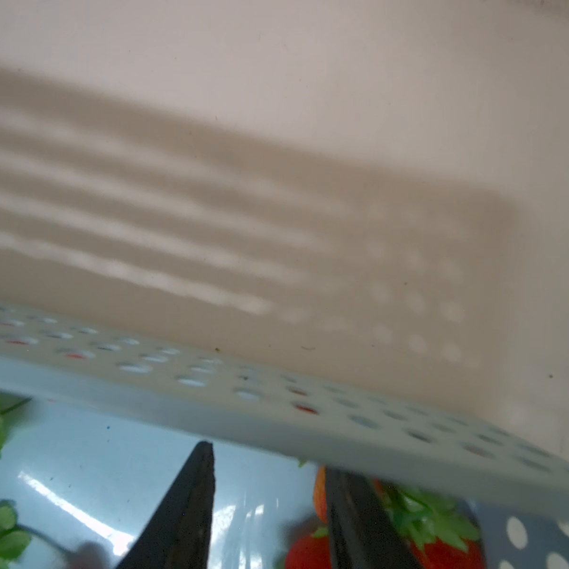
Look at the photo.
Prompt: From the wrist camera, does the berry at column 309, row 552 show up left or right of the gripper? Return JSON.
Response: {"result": "right"}

